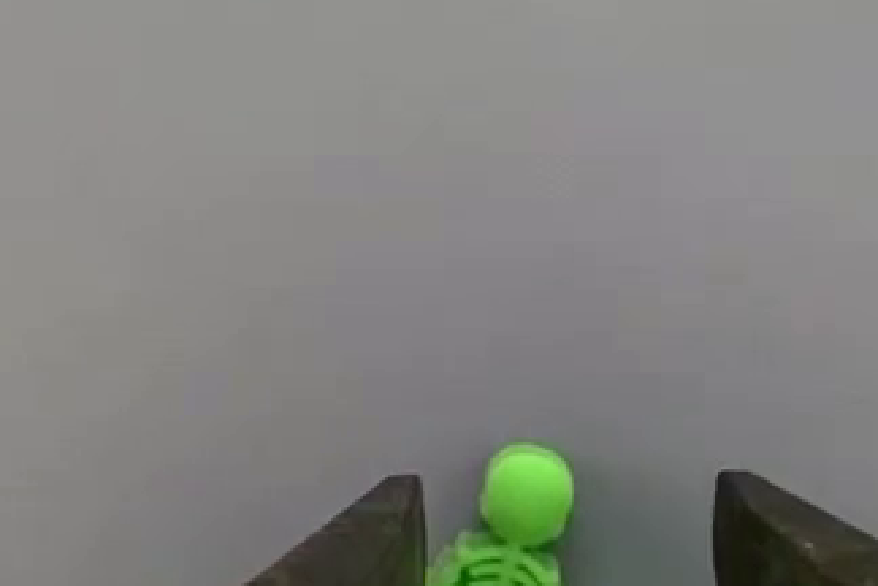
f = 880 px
1. what's the in-plane offset to the small green skeleton from the tool tip's line
[centimetres] Digits only. Count right and up as positive.
-0.9, -0.5
2. Give me the depth of the small green skeleton. [centimetres] Digits only.
11.0
